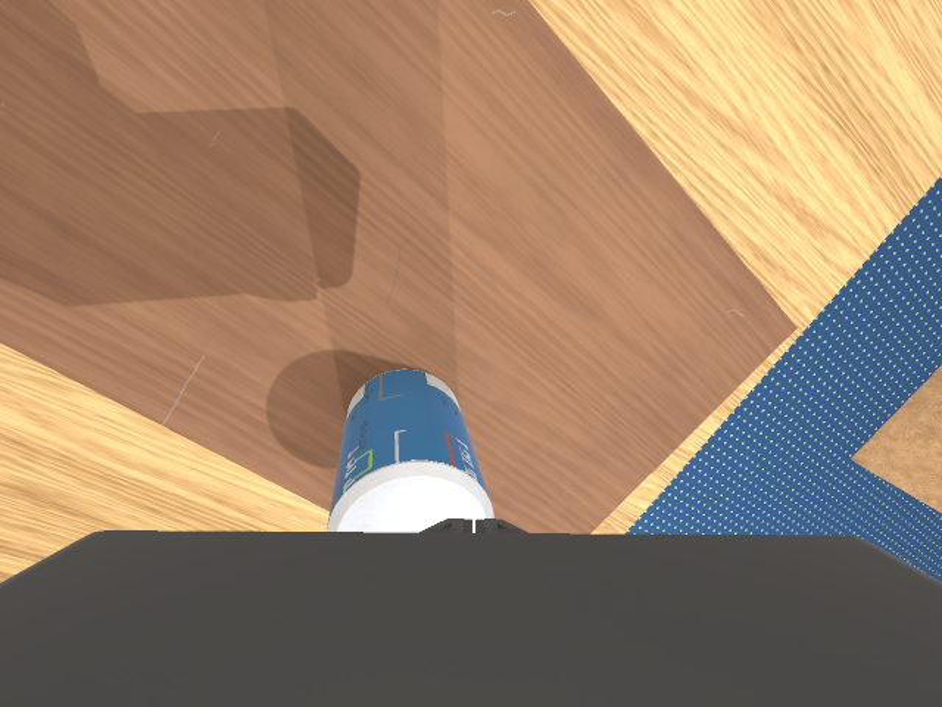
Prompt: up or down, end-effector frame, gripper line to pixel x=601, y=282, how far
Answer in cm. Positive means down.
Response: -8.2

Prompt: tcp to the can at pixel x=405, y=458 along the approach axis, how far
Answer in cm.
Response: 6.4

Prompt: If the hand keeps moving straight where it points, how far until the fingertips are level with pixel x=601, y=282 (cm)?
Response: 17.1

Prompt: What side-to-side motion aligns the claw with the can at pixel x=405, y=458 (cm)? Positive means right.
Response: -2.9

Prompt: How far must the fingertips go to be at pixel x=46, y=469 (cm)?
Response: 29.3

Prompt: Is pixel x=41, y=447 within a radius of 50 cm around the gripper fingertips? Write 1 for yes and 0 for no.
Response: 1

